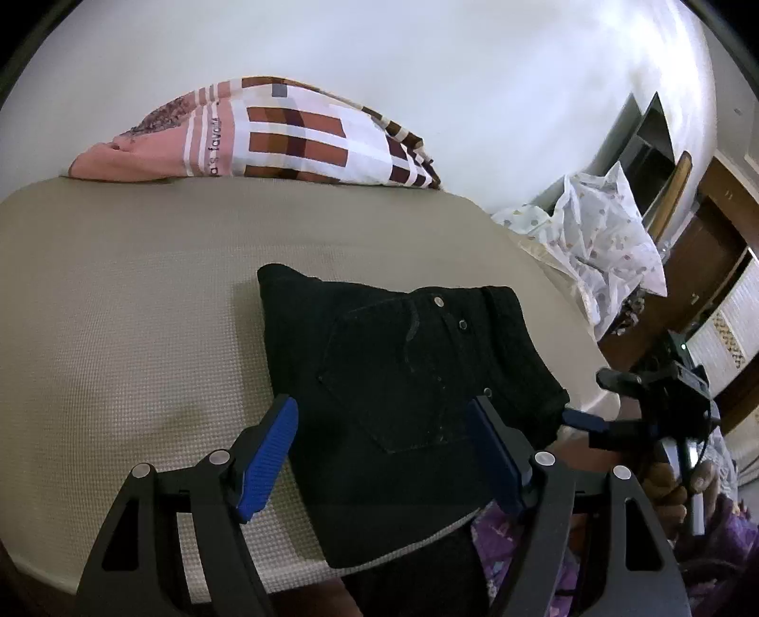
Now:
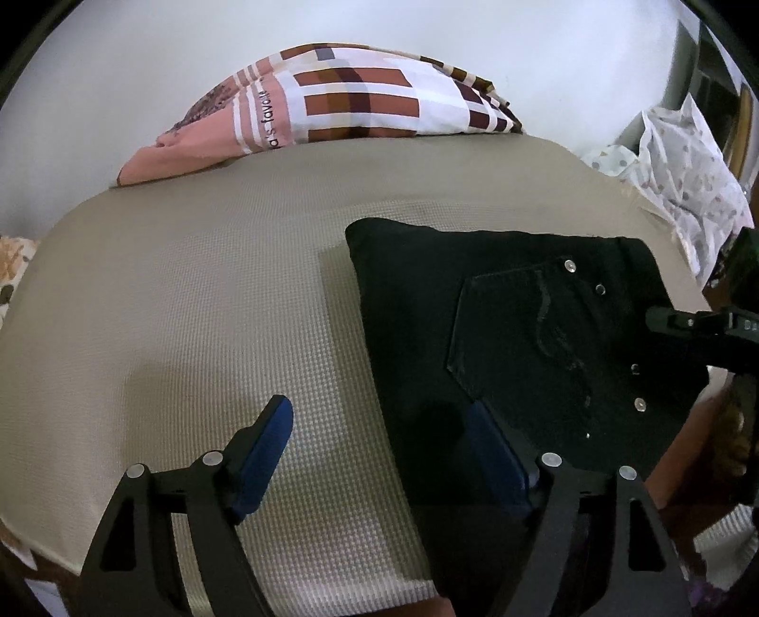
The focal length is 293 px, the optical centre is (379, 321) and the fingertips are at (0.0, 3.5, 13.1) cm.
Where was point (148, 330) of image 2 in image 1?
[81, 333]
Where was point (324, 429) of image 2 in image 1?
[229, 431]
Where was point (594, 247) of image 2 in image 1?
[461, 292]
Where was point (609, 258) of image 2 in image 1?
[473, 300]
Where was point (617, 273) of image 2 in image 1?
[479, 313]
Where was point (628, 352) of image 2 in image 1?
[483, 376]
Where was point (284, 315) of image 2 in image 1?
[201, 335]
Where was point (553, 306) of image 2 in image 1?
[421, 331]
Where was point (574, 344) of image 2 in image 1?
[437, 365]
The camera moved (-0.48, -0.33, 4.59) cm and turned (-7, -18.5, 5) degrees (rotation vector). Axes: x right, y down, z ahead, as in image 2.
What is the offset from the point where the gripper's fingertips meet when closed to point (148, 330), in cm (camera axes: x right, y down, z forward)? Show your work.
Same point in image 1: (81, 333)
Lens distortion: too large to triangulate
Estimated depth ≈ 18.4 cm
Right of the camera ≈ -18.9 cm
Down from the camera ≈ 0.7 cm
Offset = (right, down, depth) − fingertips = (-18.9, 0.7, 18.4) − (0.0, 3.5, 13.1) = (-18.9, -2.8, 5.3) cm
Between the fingers? no
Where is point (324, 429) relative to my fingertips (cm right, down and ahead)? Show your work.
Same point in image 1: (229, 431)
Lens distortion: too large to triangulate
Estimated depth ≈ 15.8 cm
Right of the camera ≈ -3.2 cm
Down from the camera ≈ 6.2 cm
Offset = (right, down, depth) − fingertips = (-3.2, 6.2, 15.8) − (0.0, 3.5, 13.1) = (-3.2, 2.7, 2.7) cm
Between the fingers? no
